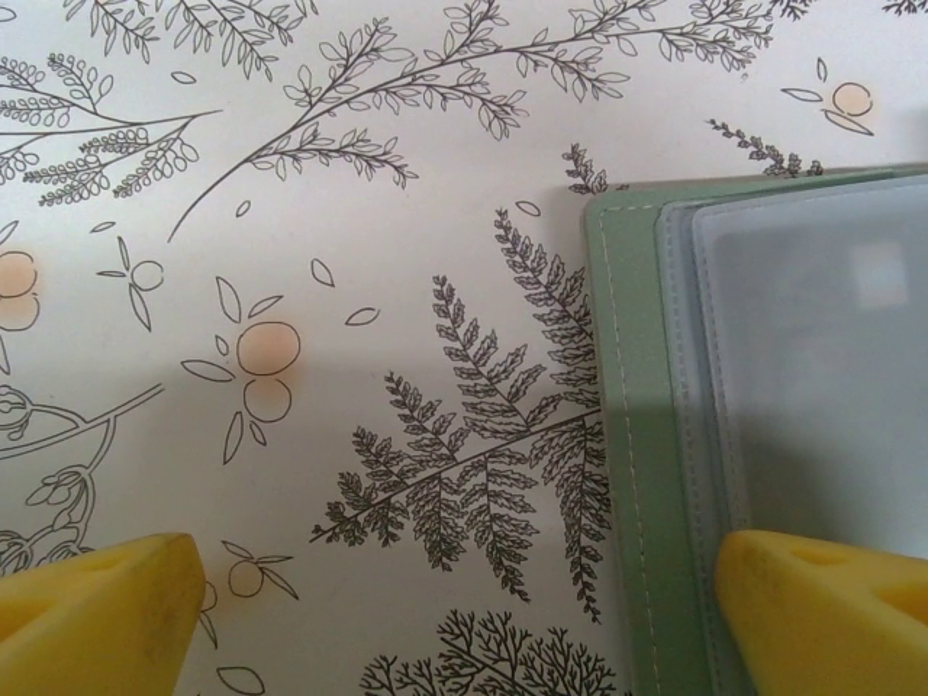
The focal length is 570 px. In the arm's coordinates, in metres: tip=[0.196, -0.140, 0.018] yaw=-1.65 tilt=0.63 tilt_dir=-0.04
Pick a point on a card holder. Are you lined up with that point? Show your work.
Card holder: at (627, 434)
Going straight down, the gripper lands at: (480, 546)
Error right in the picture ~ 0.025 m
Error up in the picture ~ 0.020 m
Picture right, in the arm's axes = (cos(yaw), sin(yaw)) = (cos(-1.65), sin(-1.65)) = (-0.079, -0.997)
Picture up, in the arm's axes = (-sin(yaw), cos(yaw)) = (0.997, -0.079)
Move = error right * picture right + error up * picture up = 0.025 * (-0.079, -0.997) + 0.020 * (0.997, -0.079) = (0.018, -0.027) m
New position = tip + move = (0.196, -0.140) + (0.018, -0.027) = (0.214, -0.167) m
Distance to move = sqrt(0.018**2 + (-0.027)**2) = 0.032 m
Lined up (within 0.02 m)? 0.032 >= 0.02, so no
